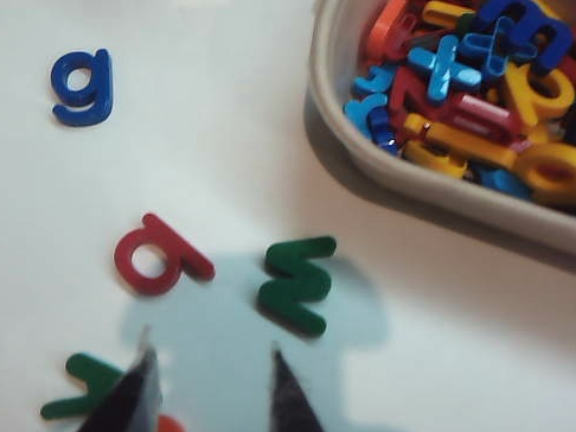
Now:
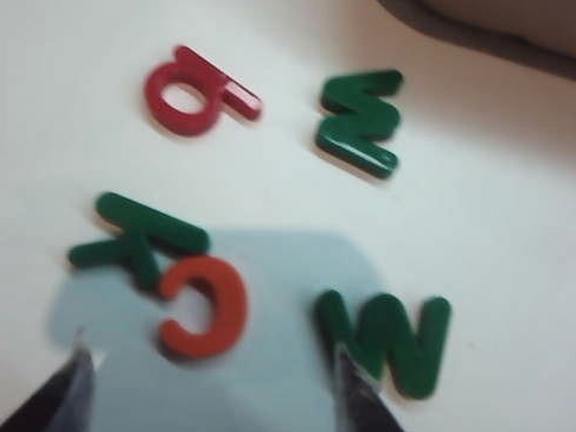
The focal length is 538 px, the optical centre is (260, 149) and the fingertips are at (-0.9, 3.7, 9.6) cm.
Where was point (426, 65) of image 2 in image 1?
[358, 226]
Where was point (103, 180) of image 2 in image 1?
[75, 340]
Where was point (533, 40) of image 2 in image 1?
[449, 209]
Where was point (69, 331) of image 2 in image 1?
out of view
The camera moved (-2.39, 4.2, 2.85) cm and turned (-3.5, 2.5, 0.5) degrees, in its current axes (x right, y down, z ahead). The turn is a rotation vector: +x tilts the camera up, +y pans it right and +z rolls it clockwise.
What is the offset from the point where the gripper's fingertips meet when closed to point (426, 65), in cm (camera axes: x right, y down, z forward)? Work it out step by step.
Match in image 1: (358, 226)
Lens distortion: small
With the camera's turn undone = (358, 226) rotated by (3.5, -2.5, -0.5) degrees = (334, 192)
Disparity in y = 192 − 65 = 127 px
Pixels from centre = 192 − 149 = 43 px
Depth = (focal length × move down − pixels from centre × move ahead) / disparity = (538 × 4.2 − 43 × 2.85) / 127 = (2259.6 − 122.55) / 127 = 2137.05 / 127 = 16.8 cm
Right of the camera = (x − centre x) × depth / focal length = (426 − 260) × 16.8 / 538 = 5.2 cm
Down from the camera = (y − centre y) × depth / focal length = (65 − 149) × 16.8 / 538 = -2.6 cm
Offset = (right, down, depth) − fingertips = (5.2, -2.6, 16.8) − (-0.9, 3.7, 9.6) = (6.1, -6.3, 7.2) cm
Would closing now pinch that exact spot? no
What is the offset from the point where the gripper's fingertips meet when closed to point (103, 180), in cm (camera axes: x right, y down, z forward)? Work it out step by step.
Match in image 1: (75, 340)
Lens distortion: small
With the camera's turn undone = (75, 340) rotated by (3.5, -2.5, -0.5) degrees = (54, 308)
Disparity in y = 308 − 180 = 128 px
Pixels from centre = 308 − 149 = 159 px
Depth = (focal length × move down − pixels from centre × move ahead) / disparity = (538 × 4.2 − 159 × 2.85) / 128 = (2259.6 − 453.15) / 128 = 1806.45 / 128 = 14.1 cm
Right of the camera = (x − centre x) × depth / focal length = (103 − 260) × 14.1 / 538 = -4.1 cm
Down from the camera = (y − centre y) × depth / focal length = (180 − 149) × 14.1 / 538 = 0.8 cm
Offset = (right, down, depth) − fingertips = (-4.1, 0.8, 14.1) − (-0.9, 3.7, 9.6) = (-3.2, -2.9, 4.5) cm
Would closing now pinch that exact spot? no
